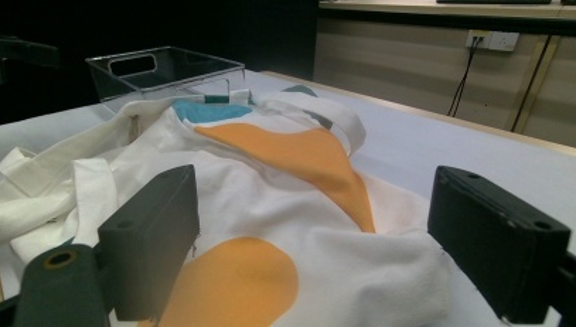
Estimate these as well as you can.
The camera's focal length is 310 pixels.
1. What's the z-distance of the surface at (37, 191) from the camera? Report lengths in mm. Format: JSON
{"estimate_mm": 283}
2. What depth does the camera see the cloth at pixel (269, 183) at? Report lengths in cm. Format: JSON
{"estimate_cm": 25}
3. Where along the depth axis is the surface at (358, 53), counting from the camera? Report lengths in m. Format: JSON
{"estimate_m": 1.58}
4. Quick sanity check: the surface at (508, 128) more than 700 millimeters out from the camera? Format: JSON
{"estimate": true}
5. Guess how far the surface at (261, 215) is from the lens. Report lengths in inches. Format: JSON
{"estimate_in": 9}
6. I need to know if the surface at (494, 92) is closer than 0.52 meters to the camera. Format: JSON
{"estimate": false}
